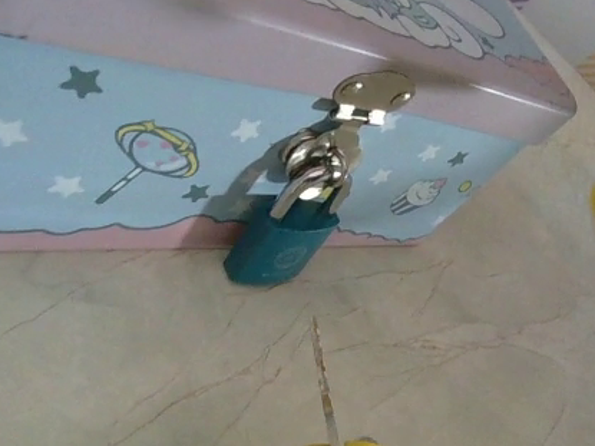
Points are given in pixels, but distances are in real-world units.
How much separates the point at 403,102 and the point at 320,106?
0.067ft

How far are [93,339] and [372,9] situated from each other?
0.315ft

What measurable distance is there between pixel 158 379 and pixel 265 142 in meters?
0.059

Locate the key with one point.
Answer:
(327, 397)

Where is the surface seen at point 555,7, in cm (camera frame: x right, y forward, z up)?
(27.3, 59.2, 22.7)

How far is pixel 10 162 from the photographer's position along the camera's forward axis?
108mm

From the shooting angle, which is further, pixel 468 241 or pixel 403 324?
pixel 468 241

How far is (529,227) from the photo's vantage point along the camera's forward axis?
0.905ft

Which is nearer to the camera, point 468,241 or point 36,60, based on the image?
point 36,60

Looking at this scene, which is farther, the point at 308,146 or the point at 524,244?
the point at 524,244

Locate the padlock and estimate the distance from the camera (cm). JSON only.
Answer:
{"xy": [278, 243], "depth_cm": 14.7}

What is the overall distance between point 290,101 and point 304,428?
8.0 centimetres

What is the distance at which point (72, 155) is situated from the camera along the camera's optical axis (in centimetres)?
11.2

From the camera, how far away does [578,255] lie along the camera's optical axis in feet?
0.938

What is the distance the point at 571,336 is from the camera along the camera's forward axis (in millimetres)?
234

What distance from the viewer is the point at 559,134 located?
38.8 cm

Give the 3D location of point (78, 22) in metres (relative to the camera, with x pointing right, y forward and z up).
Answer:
(-0.033, 0.088, 0.030)

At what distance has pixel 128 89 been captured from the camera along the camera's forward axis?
10.3 centimetres

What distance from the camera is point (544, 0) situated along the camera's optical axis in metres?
0.597
